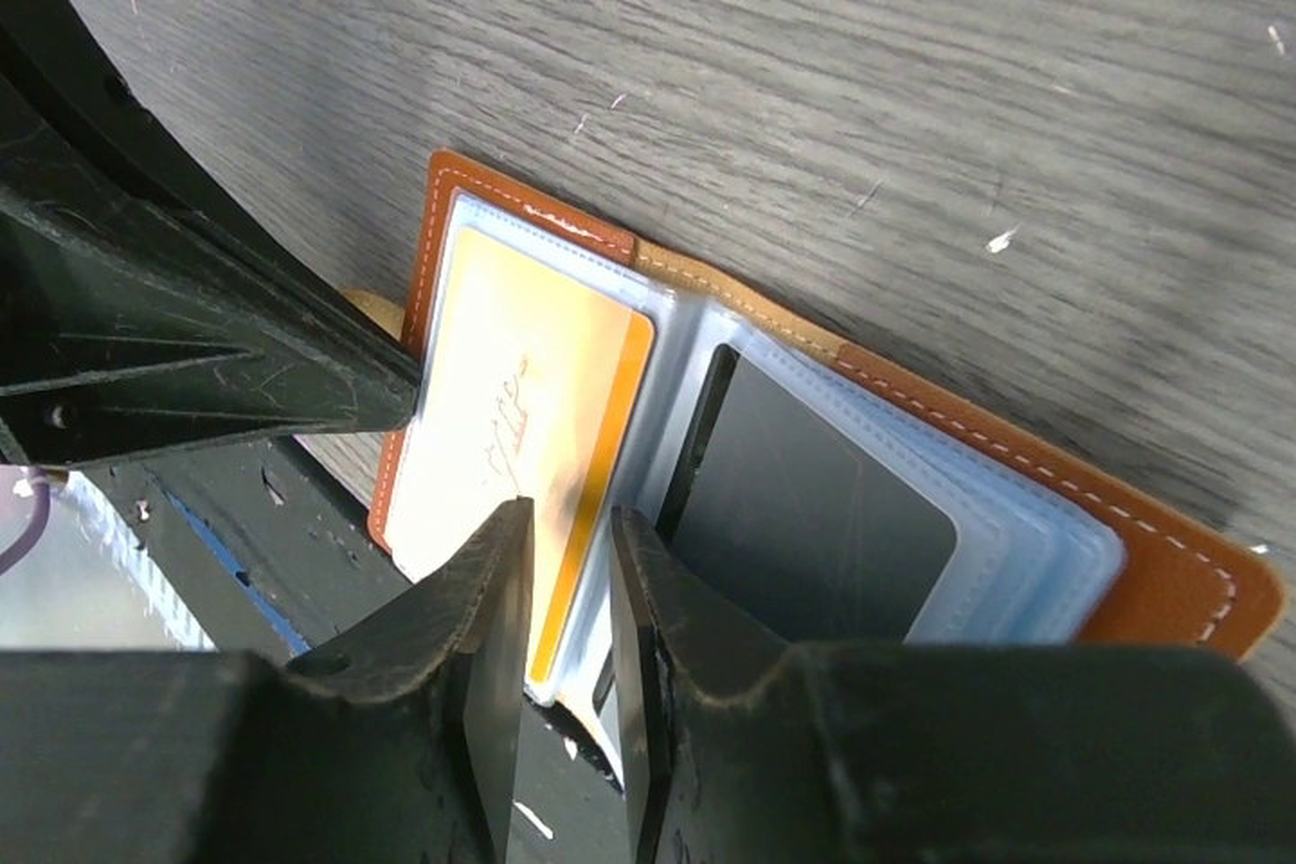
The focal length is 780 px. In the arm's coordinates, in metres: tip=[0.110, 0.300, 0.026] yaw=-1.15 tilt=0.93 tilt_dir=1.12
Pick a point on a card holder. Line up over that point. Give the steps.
Card holder: pixel (1194, 594)
Going straight down, the gripper lands at: (576, 518)
Gap right in the picture: about 0.094 m
Gap up in the picture: about 0.009 m (measured parallel to the ground, though from here the point appears below the landing spot)
Picture right, in the arm's axes = (cos(yaw), sin(yaw)) = (cos(-1.15), sin(-1.15)) = (0.408, -0.913)
Picture up, in the arm's axes = (-sin(yaw), cos(yaw)) = (0.913, 0.408)
Move = gap right * picture right + gap up * picture up = 0.094 * (0.408, -0.913) + 0.009 * (0.913, 0.408) = (0.047, -0.082) m
Target = tip + move = (0.110, 0.300) + (0.047, -0.082) = (0.157, 0.218) m
Length of the move = sqrt(0.047^2 + (-0.082)^2) = 0.095 m
Lined up already (within 0.02 m)? 0.095 >= 0.02, so no
